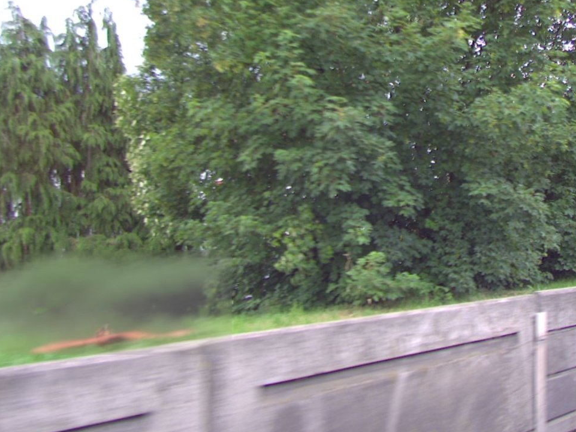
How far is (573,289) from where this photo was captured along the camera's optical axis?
355 inches

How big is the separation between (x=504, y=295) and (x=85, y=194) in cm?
1430

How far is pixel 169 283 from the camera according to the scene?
16.4m

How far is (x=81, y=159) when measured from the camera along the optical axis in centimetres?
1964

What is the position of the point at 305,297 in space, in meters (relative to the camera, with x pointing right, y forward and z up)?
(0.29, 9.22, -1.21)

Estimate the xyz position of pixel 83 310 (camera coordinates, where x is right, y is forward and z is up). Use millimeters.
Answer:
(-4827, 14728, -2156)

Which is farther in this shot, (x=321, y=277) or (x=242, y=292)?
(x=242, y=292)

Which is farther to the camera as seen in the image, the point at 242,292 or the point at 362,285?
the point at 242,292

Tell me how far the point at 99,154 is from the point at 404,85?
1362cm

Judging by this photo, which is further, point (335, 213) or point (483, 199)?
point (335, 213)

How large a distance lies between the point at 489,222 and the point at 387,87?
99.3 inches

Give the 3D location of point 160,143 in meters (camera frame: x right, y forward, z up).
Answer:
(-1.89, 9.19, 1.05)

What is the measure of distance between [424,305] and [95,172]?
1418 centimetres

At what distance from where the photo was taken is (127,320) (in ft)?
50.8

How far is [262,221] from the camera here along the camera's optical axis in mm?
8111

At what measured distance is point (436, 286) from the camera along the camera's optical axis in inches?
379

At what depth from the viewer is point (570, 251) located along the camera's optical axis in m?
10.8

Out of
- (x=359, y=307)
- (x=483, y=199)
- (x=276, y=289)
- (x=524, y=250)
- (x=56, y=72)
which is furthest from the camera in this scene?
(x=56, y=72)

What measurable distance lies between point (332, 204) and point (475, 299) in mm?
2388

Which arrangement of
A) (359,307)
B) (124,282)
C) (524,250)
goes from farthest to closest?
(124,282), (524,250), (359,307)

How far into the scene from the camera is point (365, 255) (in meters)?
8.46

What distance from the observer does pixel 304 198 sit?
8579 mm

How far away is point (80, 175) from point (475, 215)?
48.6 ft
